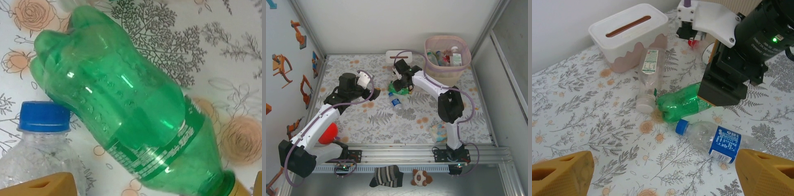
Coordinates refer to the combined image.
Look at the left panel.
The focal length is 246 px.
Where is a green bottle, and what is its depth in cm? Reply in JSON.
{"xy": [126, 114], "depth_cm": 13.2}
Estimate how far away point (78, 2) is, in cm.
15.0
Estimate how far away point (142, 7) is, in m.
0.19
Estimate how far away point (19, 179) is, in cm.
14.2
